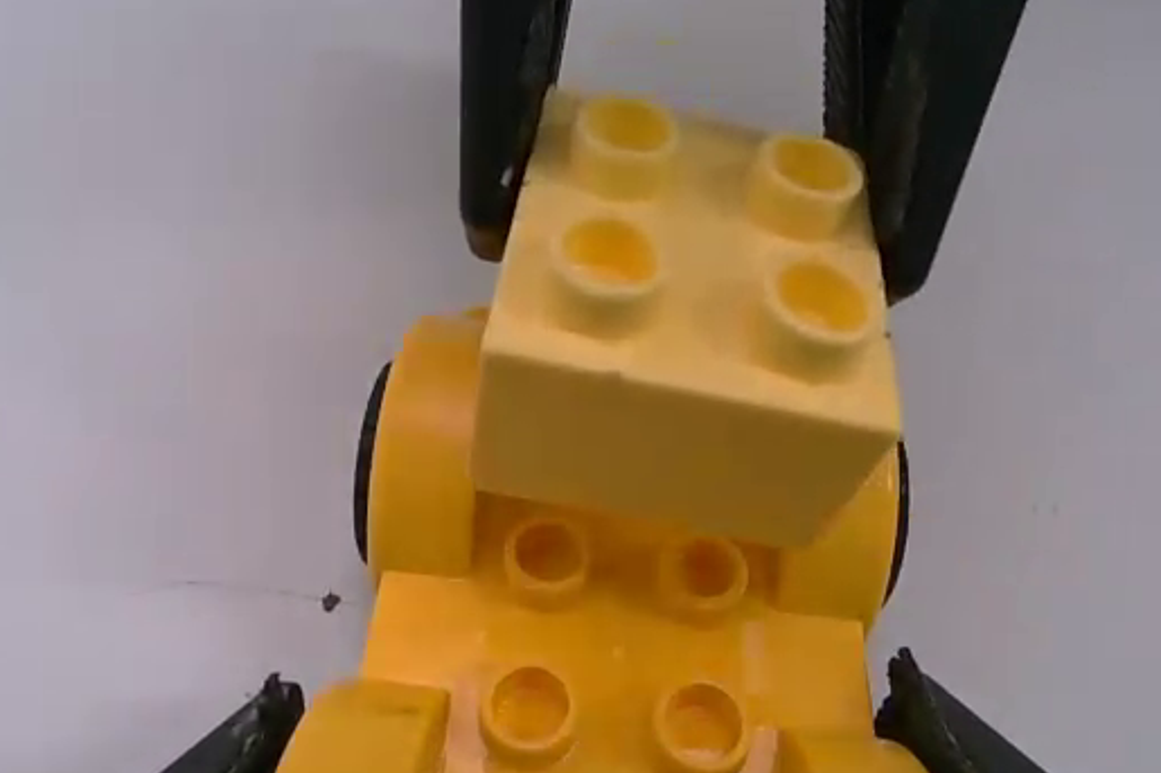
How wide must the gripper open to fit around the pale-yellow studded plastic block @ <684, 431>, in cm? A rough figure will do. 3 centimeters
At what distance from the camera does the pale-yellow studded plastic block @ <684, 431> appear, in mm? 70 millimeters
